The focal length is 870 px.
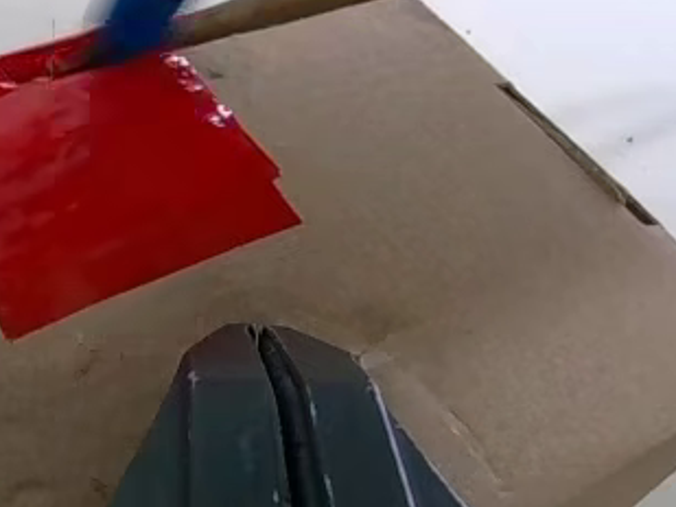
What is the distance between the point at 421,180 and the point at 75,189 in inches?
1.96

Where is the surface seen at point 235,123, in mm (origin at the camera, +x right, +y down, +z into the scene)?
(-16, -19, 130)

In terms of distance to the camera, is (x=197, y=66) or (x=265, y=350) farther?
(x=197, y=66)

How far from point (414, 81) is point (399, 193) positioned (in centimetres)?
2.5

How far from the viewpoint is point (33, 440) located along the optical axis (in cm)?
9.1

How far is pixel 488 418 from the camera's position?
0.353ft

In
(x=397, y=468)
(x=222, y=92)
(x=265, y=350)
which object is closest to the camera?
(x=397, y=468)

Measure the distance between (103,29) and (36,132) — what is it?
21 mm

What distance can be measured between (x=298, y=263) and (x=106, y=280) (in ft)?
0.084

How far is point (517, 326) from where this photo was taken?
0.384 feet

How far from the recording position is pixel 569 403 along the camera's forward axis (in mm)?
111

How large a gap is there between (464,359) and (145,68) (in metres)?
0.065

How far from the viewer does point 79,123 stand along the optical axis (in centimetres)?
12.3

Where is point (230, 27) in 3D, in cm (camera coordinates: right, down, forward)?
(-1.8, -3.8, 14.8)

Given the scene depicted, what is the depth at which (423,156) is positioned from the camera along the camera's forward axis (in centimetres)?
13.4

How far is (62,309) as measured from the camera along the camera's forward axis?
0.338 feet

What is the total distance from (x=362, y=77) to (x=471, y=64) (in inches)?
0.77

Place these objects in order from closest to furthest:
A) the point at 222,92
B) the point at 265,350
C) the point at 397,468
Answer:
1. the point at 397,468
2. the point at 265,350
3. the point at 222,92

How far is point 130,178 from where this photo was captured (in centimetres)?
11.9

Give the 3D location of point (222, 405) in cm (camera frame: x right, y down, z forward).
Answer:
(-1.1, 1.4, 8.0)

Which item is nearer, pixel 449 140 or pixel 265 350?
pixel 265 350

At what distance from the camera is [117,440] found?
0.093 m
